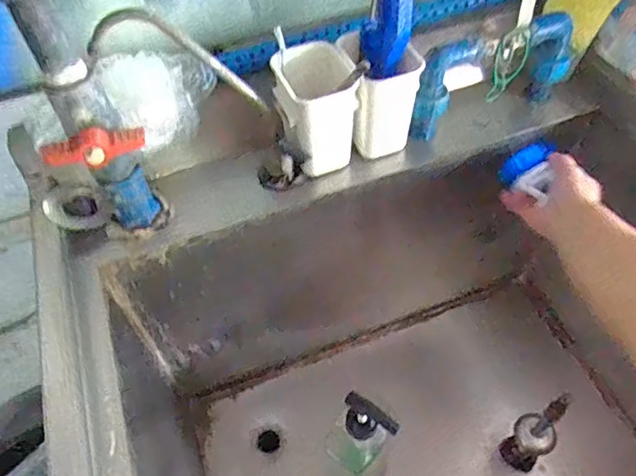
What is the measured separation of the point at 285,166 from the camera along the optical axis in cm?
58.2

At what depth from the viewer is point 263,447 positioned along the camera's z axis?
2.721 feet

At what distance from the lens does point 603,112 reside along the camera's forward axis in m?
0.659

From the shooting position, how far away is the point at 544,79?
0.648 meters

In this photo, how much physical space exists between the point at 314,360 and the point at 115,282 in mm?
413

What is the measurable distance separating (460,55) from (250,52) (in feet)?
0.758

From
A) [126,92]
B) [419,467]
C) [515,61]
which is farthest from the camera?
[419,467]

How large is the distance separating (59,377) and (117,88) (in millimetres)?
275

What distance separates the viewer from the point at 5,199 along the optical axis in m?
0.672

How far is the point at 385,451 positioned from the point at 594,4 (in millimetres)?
663

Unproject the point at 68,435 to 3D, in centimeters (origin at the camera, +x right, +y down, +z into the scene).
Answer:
(-19.4, 15.4, 41.5)

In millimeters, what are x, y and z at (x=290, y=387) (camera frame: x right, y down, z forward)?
(-46, 245, 872)

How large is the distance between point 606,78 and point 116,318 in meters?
0.643

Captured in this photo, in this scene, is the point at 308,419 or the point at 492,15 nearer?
the point at 492,15

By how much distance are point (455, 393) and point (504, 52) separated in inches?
21.43

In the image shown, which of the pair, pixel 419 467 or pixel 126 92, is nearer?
pixel 126 92

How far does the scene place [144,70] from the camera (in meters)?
0.535

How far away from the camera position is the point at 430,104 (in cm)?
59.8

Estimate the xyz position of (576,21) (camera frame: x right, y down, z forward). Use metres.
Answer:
(0.309, -0.259, 0.638)

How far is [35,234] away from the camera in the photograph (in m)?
0.530

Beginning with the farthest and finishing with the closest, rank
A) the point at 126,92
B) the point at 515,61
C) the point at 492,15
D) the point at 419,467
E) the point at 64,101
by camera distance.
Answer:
the point at 419,467 > the point at 492,15 > the point at 515,61 > the point at 126,92 > the point at 64,101

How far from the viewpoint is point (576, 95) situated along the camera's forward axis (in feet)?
2.237

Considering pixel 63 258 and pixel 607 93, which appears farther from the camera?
pixel 607 93
